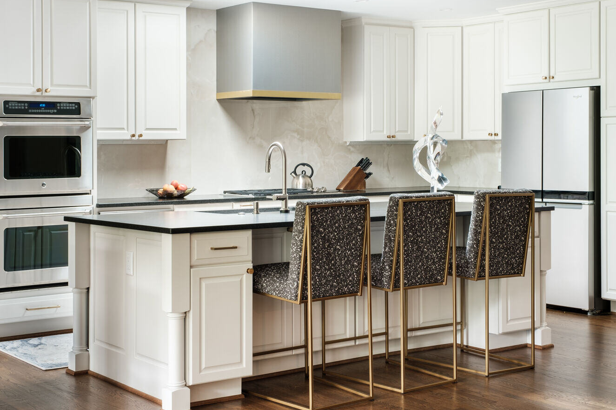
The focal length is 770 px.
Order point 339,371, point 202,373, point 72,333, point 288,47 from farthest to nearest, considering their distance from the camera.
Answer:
point 288,47, point 72,333, point 339,371, point 202,373

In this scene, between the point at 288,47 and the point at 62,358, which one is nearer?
the point at 62,358

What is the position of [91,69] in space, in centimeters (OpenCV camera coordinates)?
(-148, -92, 527)

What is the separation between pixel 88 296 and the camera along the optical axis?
420 centimetres

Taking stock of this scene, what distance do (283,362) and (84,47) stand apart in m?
2.61

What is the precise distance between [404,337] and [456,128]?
3191mm

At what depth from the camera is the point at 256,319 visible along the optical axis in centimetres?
388

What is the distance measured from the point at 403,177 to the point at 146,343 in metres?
4.29

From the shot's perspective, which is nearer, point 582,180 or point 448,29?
point 582,180

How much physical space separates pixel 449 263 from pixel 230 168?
2.90 meters

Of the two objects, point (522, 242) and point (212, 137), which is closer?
point (522, 242)

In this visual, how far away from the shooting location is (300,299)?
3.44 metres

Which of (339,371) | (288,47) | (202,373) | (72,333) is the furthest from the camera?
(288,47)

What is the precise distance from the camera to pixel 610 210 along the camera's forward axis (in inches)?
225

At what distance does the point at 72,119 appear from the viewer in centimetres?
519

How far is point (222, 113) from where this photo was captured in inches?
252

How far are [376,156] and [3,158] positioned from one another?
11.6 feet

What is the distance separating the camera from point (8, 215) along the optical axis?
495 centimetres

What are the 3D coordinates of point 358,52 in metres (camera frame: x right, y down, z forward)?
(0.44, -1.34, 6.74)

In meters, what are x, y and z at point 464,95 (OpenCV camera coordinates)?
(1.38, -0.97, 6.81)

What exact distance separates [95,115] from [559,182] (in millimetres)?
3468

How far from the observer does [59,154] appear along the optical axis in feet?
16.9

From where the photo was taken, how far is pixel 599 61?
5.71 meters
